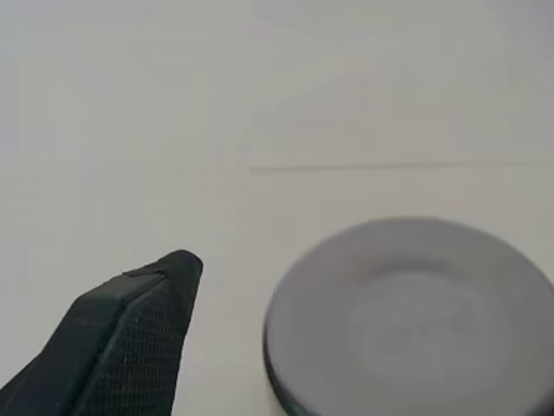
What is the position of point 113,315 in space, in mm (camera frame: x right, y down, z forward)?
(-20, 13, 73)

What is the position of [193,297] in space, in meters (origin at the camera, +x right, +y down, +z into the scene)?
(-0.013, 0.015, 0.097)

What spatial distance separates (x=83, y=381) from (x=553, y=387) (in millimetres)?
62

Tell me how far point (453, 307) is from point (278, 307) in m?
0.03

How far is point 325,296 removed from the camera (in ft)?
0.31

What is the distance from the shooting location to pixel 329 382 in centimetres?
8.3

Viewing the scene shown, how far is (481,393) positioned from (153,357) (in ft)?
0.15

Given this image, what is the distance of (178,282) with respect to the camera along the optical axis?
9.2cm

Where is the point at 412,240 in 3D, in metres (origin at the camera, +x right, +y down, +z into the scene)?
(0.023, 0.006, 0.099)

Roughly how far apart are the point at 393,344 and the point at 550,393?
0.02 m

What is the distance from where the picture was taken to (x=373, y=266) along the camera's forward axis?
96 mm

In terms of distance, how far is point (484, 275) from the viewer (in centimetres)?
9.1

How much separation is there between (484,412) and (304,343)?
0.091ft

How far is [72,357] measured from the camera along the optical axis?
2.65 inches

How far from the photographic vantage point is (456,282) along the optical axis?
0.09 meters

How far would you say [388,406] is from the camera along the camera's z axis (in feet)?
0.26

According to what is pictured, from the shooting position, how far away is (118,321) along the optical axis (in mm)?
73
